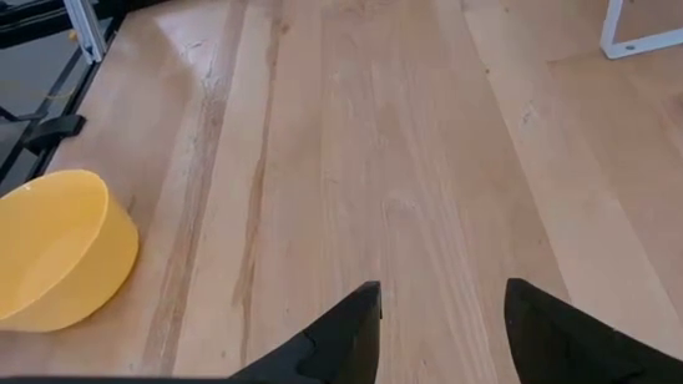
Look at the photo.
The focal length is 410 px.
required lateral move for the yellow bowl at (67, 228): left
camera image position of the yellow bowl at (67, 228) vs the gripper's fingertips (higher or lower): higher
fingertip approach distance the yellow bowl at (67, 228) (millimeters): 198
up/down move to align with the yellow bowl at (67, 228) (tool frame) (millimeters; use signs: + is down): 58
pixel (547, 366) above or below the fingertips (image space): below
